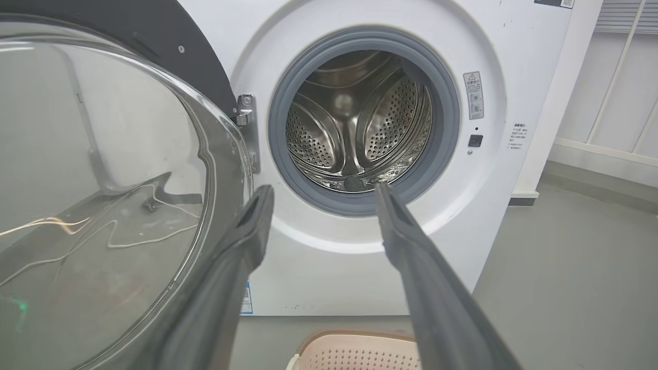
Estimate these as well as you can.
the point at (162, 298) vs the point at (362, 203), which is further away
Answer:
The point at (362, 203).
What's farther from the viewpoint: the point at (318, 148) or the point at (54, 13)?
Answer:
The point at (318, 148).
the point at (196, 250) or the point at (502, 293) nearer to camera
Answer:
The point at (196, 250).
Less than 20 inches from the camera: is that where the point at (127, 76) is? Answer yes or no.
Answer:
Yes.
what is distance between the point at (318, 148) and the point at (196, 250)
Measure in inches. A rough figure will do.
Answer:
22 inches.
